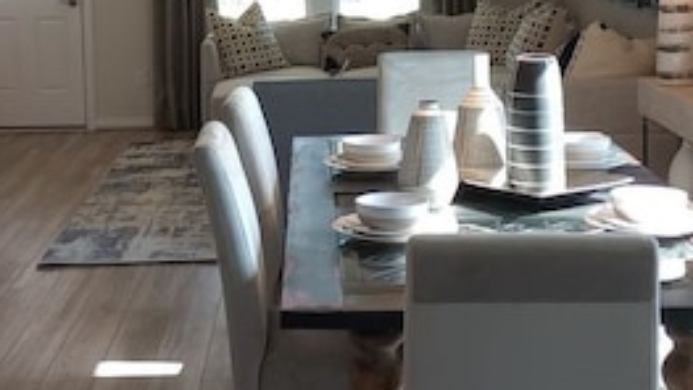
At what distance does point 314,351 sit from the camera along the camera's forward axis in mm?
2771

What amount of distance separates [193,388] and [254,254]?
1.45 m

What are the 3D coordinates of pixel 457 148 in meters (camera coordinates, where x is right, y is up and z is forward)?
(0.27, 0.11, 3.17)

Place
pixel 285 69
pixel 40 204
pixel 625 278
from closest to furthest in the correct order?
pixel 625 278
pixel 40 204
pixel 285 69

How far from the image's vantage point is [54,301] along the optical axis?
5.12 metres

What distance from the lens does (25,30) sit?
30.0 ft

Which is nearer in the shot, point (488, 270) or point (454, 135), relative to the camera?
point (488, 270)

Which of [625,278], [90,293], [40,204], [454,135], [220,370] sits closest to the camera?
[625,278]

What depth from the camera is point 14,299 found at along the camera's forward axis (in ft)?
16.9

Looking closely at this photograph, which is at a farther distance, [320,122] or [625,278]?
[320,122]

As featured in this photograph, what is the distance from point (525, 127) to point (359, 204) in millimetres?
426

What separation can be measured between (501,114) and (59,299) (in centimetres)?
254

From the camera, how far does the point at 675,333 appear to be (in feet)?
8.00

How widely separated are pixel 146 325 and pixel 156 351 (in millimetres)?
310

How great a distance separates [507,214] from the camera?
2870 mm

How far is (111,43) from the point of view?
9.15 m

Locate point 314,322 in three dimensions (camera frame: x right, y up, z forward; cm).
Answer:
(-5, -22, 227)

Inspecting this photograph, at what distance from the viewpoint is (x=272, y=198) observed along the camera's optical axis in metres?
3.66

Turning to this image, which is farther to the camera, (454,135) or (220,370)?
(220,370)

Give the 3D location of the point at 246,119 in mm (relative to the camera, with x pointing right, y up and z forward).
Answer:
(-275, 206, 3577)

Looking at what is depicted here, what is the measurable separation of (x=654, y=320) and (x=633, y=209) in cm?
90

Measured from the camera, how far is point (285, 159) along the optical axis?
502 cm

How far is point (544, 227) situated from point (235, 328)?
68 centimetres
